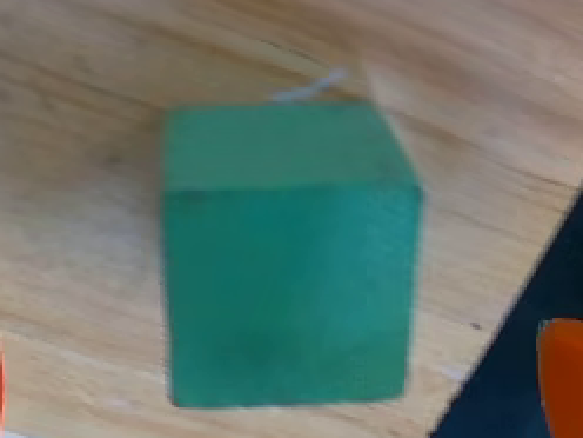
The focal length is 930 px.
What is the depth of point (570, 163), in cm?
18.0
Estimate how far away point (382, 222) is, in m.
0.141
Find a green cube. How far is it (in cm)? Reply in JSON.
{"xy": [287, 255], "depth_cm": 14.3}
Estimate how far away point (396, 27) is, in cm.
16.6
